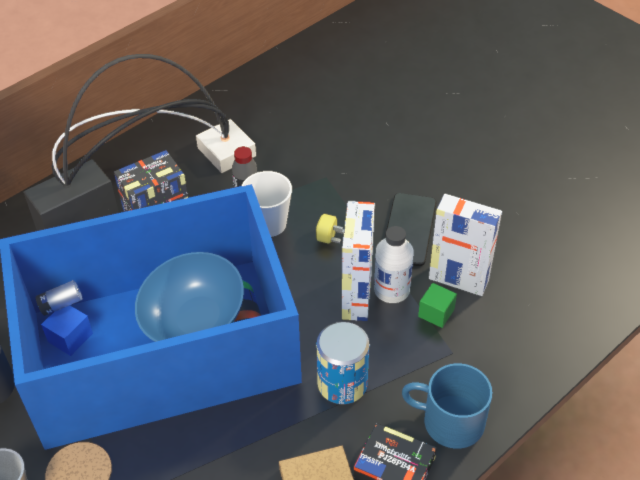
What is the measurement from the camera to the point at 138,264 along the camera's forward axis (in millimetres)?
1523

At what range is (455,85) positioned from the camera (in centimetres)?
189.2

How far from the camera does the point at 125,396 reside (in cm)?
134.3

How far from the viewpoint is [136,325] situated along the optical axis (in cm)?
151.8

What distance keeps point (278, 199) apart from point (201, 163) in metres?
0.19

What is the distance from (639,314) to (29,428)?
0.94m

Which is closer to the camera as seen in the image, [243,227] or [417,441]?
[417,441]

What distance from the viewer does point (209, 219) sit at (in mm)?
1495

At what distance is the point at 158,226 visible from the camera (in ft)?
4.84

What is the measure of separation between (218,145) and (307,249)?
0.895 feet

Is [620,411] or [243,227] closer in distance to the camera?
[243,227]

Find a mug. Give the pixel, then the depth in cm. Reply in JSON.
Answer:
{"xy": [455, 398], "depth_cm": 142.4}

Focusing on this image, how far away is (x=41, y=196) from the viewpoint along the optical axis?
1.57 metres

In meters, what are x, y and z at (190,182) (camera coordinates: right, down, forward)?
(-0.230, -0.102, 1.727)

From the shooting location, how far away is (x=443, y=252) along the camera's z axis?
1.51 m

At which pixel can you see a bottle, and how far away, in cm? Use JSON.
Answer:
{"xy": [393, 266], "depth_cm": 147.5}

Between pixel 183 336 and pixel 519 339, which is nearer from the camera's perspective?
pixel 183 336

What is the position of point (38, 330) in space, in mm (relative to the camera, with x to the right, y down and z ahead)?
(-439, 141, 1514)

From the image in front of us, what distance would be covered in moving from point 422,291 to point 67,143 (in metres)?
0.61
